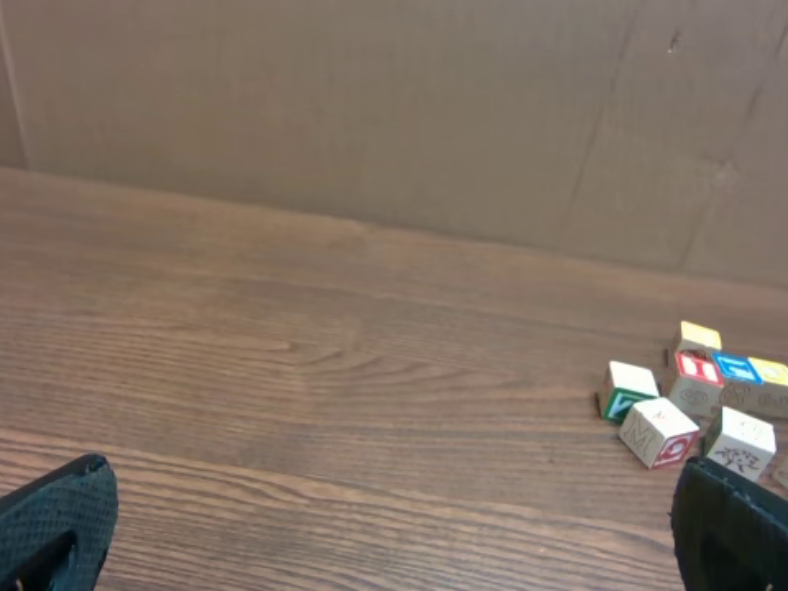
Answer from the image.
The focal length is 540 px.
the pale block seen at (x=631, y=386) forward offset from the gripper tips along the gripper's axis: 22.8 cm
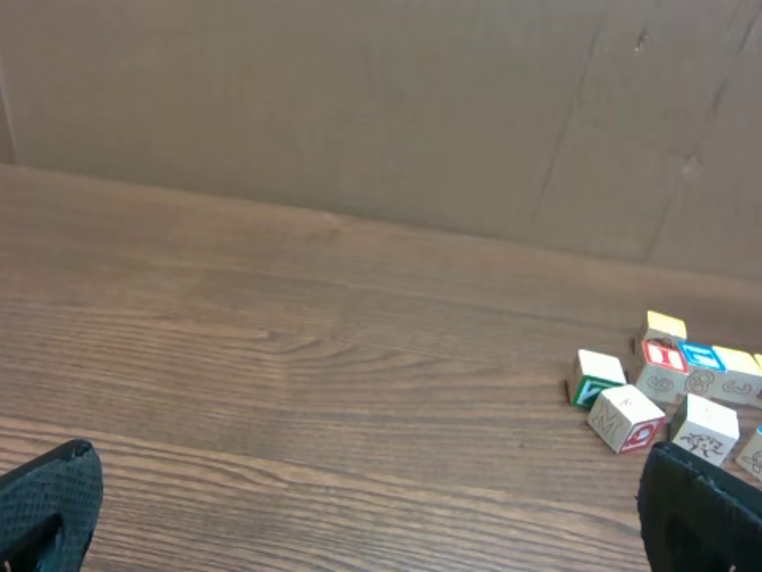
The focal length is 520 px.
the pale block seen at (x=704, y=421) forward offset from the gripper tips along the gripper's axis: 19.0 cm
